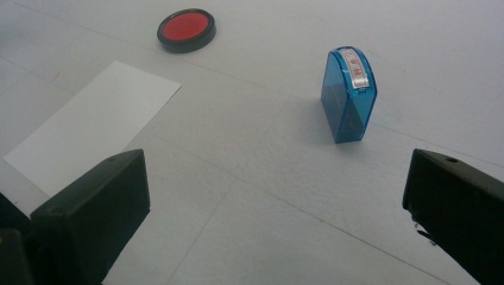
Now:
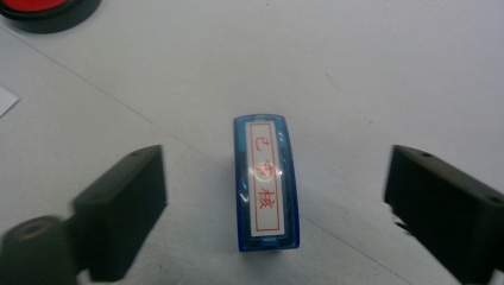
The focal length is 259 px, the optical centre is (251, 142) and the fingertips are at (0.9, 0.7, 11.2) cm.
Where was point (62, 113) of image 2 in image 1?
[208, 88]
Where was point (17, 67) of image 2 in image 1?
[175, 70]
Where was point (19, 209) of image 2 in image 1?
[196, 136]
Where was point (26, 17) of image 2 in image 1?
[177, 43]
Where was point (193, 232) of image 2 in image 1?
[303, 137]
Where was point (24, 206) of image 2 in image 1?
[198, 134]
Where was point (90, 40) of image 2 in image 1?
[215, 52]
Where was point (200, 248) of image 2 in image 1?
[309, 144]
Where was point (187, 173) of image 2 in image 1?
[292, 109]
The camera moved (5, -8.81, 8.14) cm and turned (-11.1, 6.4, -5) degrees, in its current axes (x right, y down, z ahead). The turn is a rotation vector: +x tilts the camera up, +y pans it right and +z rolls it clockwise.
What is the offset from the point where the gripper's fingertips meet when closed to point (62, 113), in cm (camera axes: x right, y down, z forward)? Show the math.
Match in image 1: (208, 88)
Lens distortion: small
With the camera's turn undone = (208, 88) rotated by (11.1, -6.4, 5) degrees = (181, 25)
Shift in x = 181 − 62 = 119 px
Pixels from centre = 181 − 251 = -70 px
Depth = (focal length × move right − pixels from centre × move ahead) / shift = (259 × 5 − (-70) × 8.14) / 119 = (1295 − (-569.8)) / 119 = 1864.8 / 119 = 15.7 cm
Right of the camera = (x − centre x) × depth / focal length = (62 − 251) × 15.7 / 259 = -11.5 cm
Down from the camera = (y − centre y) × depth / focal length = (113 − 142) × 15.7 / 259 = -1.8 cm
Offset = (right, down, depth) − fingertips = (-11.5, -1.8, 15.7) − (0.9, 0.7, 11.2) = (-12.4, -2.5, 4.5) cm
Between the fingers? no
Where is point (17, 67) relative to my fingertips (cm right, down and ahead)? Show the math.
Match in image 1: (175, 70)
Lens distortion: small
With the camera's turn undone = (175, 70) rotated by (11.1, -6.4, 5) degrees = (144, -1)
Shift in x = 144 − 17 = 127 px
Pixels from centre = 144 − 251 = -107 px
Depth = (focal length × move right − pixels from centre × move ahead) / shift = (259 × 5 − (-107) × 8.14) / 127 = (1295 − (-870.98)) / 127 = 2165.98 / 127 = 17.1 cm
Right of the camera ≈ -15.6 cm
Down from the camera ≈ -5.0 cm
Offset = (right, down, depth) − fingertips = (-15.6, -5.0, 17.1) − (0.9, 0.7, 11.2) = (-16.5, -5.7, 5.9) cm
Between the fingers? no
